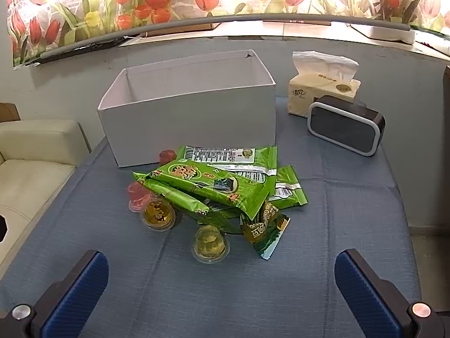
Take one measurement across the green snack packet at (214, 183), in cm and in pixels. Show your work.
Actual span ~ 13.5 cm
Opposite edges: (166, 164), (262, 203)
Span in the image = sqrt((262 - 166)**2 + (203 - 164)**2) = 104 px
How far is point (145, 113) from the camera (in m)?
0.410
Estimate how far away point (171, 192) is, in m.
0.317
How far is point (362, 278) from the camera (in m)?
0.082
